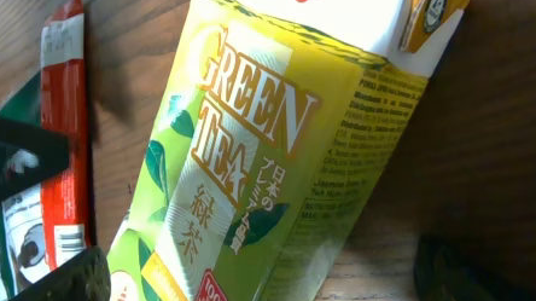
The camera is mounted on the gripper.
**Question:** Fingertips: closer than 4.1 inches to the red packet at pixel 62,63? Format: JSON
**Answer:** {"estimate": false}

